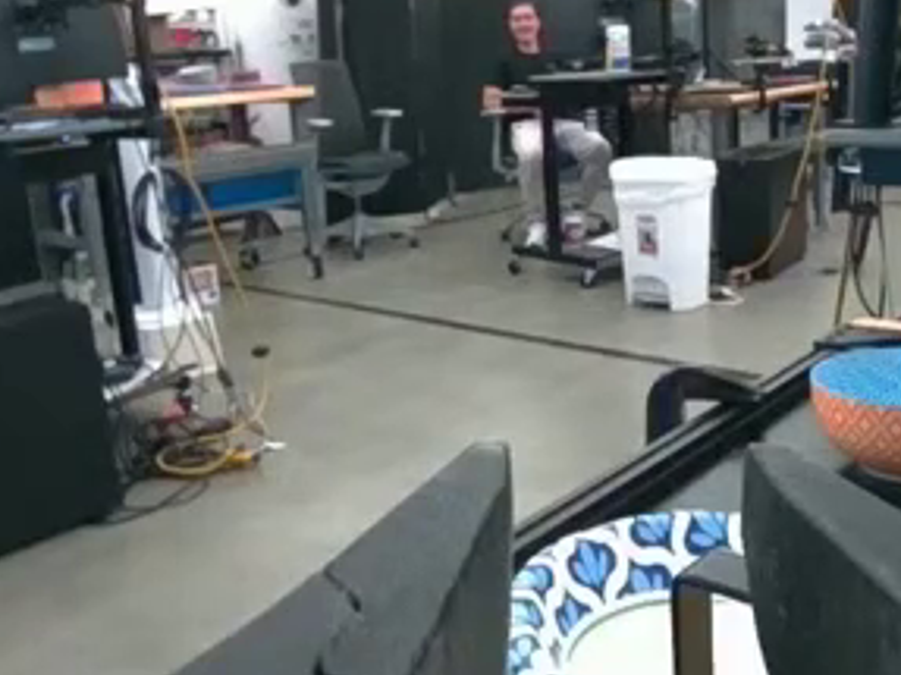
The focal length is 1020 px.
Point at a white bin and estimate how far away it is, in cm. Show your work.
Location: (660, 230)
Edge pixels: (620, 232), (711, 232)
Apparent span = 711 − 620 = 91 px
True span ≈ 36.1 cm
Distance = focal length × true span ÷ apparent span = 1020 × 36.1 ÷ 91 = 404.6 cm
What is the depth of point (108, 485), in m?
2.51
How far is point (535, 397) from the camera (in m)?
3.21
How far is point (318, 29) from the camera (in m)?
5.35
